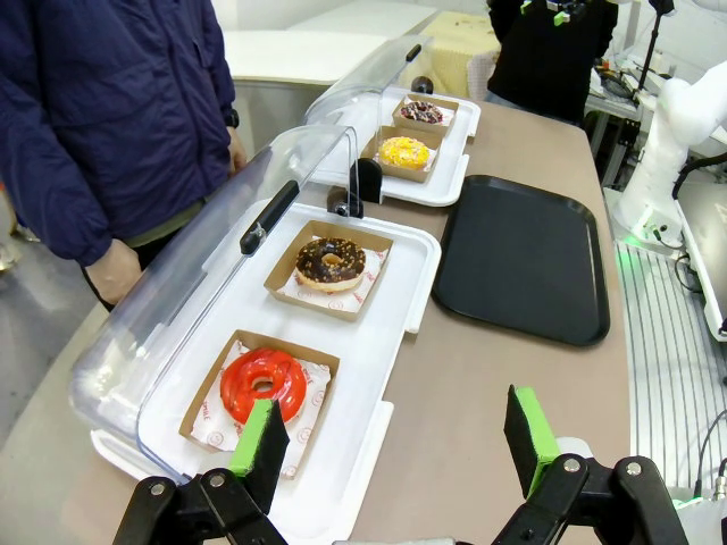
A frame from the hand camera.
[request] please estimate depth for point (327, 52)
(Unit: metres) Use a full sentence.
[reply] Point (327, 52) lies at roughly 1.290m from the camera.
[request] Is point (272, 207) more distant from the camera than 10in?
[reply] Yes.
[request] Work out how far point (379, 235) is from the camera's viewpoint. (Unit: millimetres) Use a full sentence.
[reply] From where the picture was taken, point (379, 235) is about 606mm away.
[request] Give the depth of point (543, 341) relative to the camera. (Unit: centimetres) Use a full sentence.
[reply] Looking through the camera, point (543, 341) is about 49.8cm away.
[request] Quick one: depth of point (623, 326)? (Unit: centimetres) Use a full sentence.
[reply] The camera sees point (623, 326) at a depth of 51.4cm.
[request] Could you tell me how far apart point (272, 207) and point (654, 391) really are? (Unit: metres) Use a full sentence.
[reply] The vector from point (272, 207) to point (654, 391) has a length of 0.686m.
